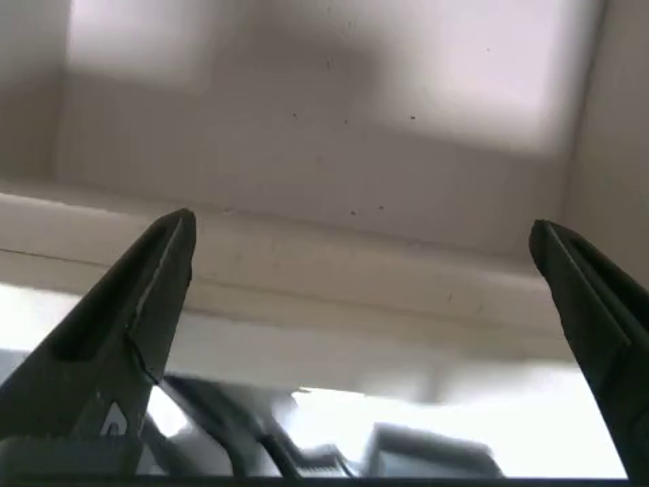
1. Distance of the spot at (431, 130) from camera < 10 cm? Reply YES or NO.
NO
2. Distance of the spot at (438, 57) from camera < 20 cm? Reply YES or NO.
NO
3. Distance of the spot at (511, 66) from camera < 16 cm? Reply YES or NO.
NO
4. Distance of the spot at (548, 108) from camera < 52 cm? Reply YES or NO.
YES
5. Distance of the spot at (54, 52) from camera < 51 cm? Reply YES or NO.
YES
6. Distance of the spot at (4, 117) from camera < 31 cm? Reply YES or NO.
YES
